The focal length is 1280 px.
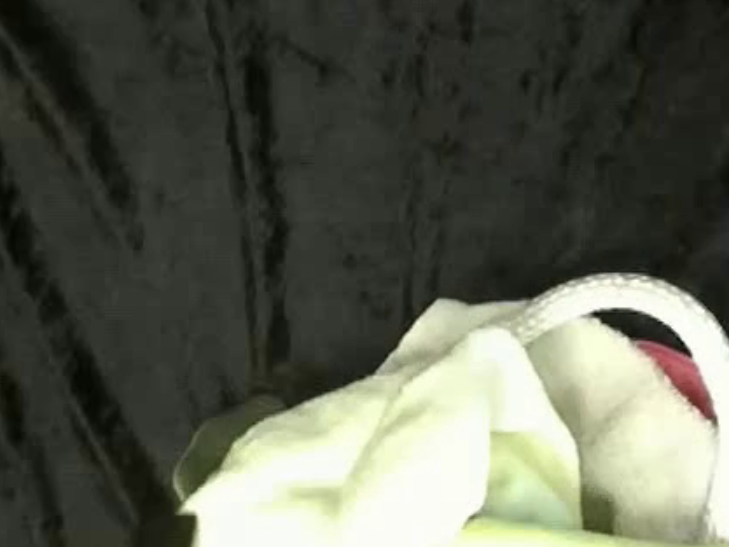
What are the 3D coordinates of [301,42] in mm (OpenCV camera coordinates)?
(-25, -90, 512)

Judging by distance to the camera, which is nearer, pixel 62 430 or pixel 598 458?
pixel 598 458

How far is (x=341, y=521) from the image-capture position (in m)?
0.436

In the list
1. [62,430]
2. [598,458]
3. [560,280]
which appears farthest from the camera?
[62,430]

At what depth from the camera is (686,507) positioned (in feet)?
1.595

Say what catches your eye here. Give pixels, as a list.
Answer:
- white rope (728, 444)

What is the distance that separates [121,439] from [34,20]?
0.186 metres

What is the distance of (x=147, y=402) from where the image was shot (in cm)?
56.5

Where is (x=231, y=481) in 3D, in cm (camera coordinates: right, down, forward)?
(-4.9, 7.7, 46.8)

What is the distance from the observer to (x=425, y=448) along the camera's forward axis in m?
0.429

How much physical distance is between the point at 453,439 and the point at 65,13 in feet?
0.769

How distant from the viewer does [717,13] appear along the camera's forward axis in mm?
493

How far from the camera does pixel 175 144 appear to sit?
1.735ft

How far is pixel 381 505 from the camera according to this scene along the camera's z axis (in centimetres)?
42.2

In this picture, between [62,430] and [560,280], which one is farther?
[62,430]

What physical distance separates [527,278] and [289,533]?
0.506ft

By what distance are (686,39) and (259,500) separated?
23.5cm

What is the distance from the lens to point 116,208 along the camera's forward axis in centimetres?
54.0
